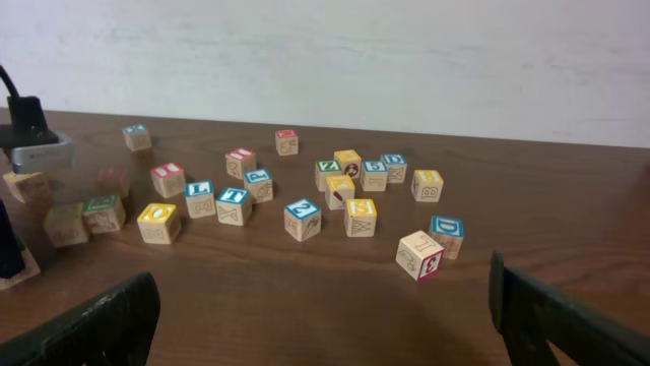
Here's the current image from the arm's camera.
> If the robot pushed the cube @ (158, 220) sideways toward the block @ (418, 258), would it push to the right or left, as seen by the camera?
right
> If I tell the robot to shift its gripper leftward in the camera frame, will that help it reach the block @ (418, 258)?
no
